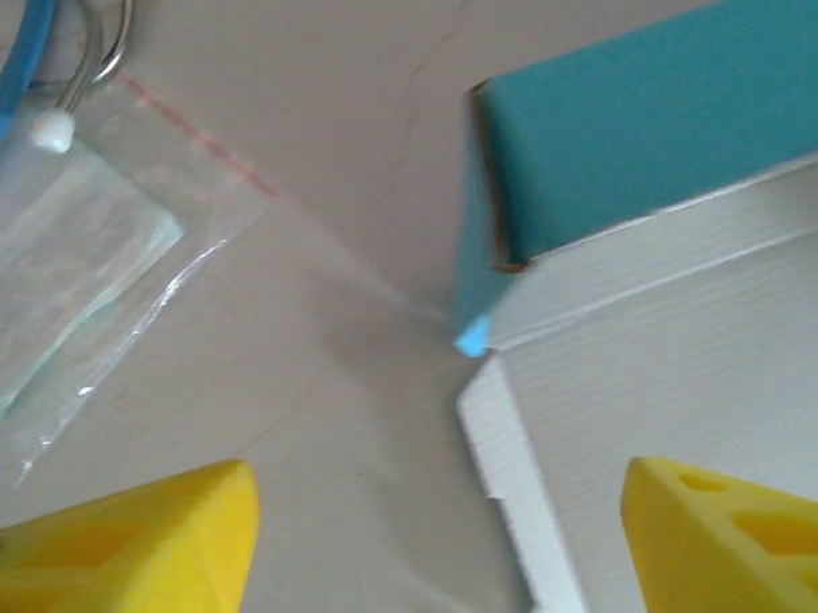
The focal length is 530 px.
How far does the blue stethoscope sit from the gripper fingertips in cm? A rough figure will do. Digits only.
17
